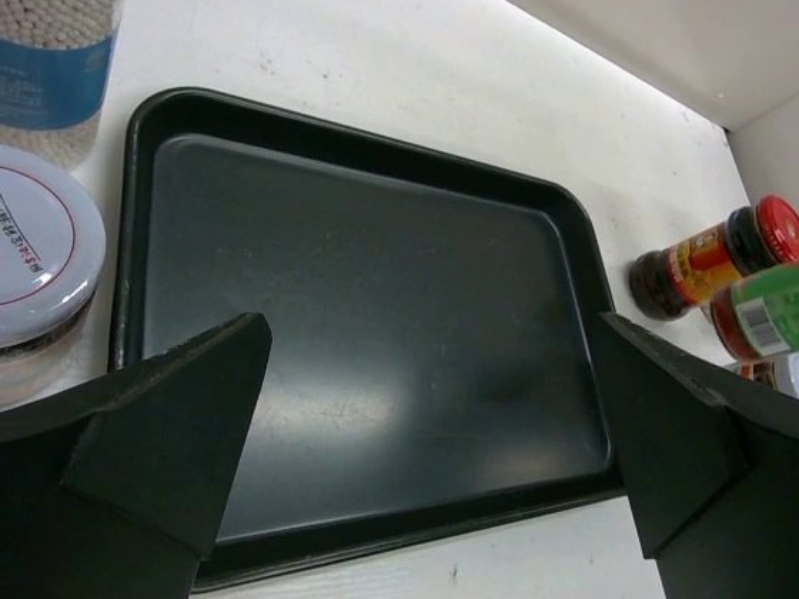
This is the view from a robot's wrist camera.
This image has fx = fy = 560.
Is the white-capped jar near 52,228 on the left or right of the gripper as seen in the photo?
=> Left
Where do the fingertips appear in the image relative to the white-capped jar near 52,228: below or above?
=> Below
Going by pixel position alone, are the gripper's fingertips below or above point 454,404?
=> Above
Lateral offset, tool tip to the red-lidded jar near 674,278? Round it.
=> Right by 0.20 m
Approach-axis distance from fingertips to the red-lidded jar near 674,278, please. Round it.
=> 0.21 m
